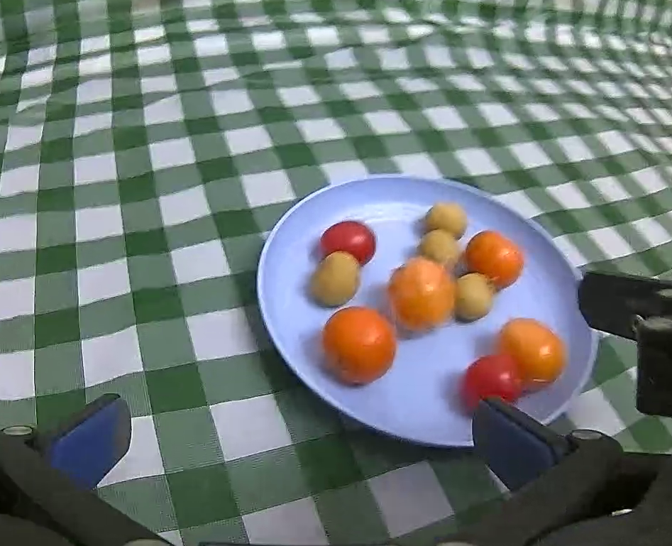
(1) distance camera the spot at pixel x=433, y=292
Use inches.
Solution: 11.0 in.
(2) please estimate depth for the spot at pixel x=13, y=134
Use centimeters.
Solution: 37.8 cm.
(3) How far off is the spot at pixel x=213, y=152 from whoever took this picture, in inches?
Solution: 15.4 in.
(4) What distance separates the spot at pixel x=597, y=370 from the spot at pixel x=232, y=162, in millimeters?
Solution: 293 mm.
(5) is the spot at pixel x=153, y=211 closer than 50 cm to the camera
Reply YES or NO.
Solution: YES.
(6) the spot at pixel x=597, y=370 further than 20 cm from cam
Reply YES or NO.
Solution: YES.
